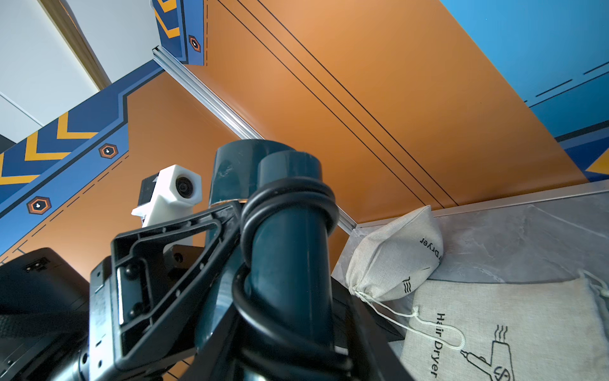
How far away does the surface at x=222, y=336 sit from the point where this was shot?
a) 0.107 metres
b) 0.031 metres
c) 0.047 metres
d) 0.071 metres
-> d
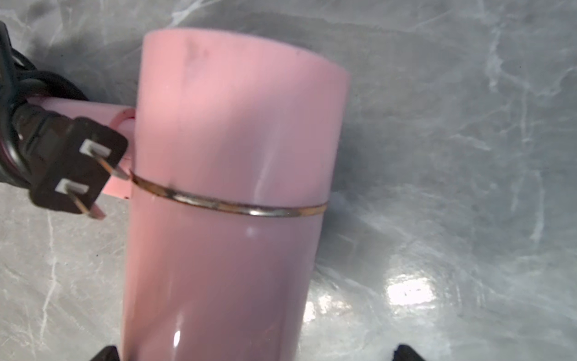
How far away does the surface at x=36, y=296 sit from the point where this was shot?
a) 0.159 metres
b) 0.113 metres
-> a
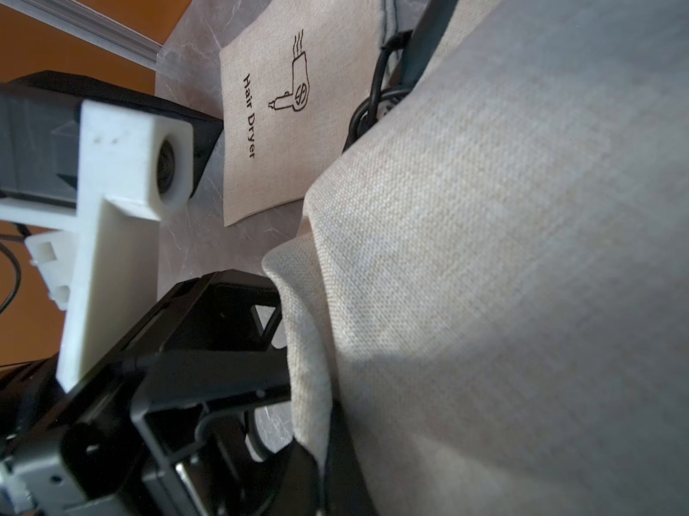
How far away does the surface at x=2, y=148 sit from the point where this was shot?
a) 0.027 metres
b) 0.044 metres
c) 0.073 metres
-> c
